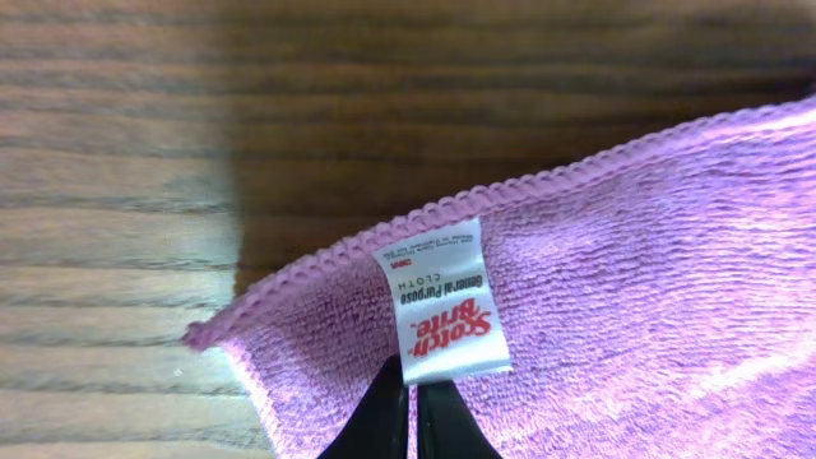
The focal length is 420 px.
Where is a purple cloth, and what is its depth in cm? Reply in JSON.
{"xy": [650, 241], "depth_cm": 8.5}
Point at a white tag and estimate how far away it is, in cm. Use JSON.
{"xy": [449, 325], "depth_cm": 7.9}
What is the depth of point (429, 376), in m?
0.076
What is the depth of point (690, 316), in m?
0.092
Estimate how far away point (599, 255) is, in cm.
8.5
